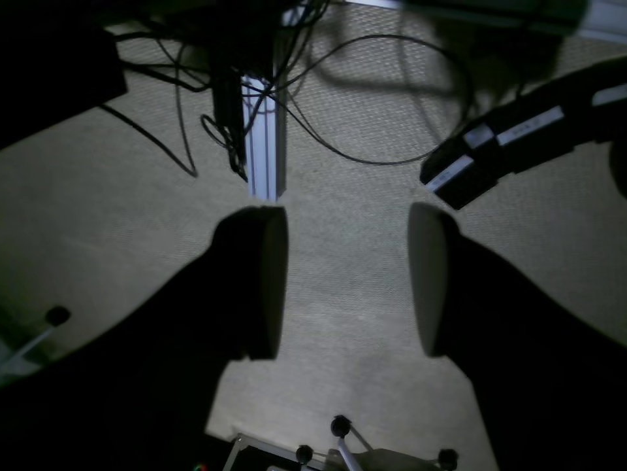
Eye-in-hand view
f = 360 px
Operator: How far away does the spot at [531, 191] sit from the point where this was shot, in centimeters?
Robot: Roughly 60.3 cm.
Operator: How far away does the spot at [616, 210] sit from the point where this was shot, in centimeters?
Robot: Roughly 57.7 cm.
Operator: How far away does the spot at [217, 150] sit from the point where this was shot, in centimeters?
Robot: Roughly 73.4 cm.
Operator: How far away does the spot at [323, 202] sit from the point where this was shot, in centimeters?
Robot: Roughly 73.4 cm.
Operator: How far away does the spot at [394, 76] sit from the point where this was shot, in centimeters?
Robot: Roughly 56.4 cm.
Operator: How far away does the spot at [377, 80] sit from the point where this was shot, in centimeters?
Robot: Roughly 57.6 cm.
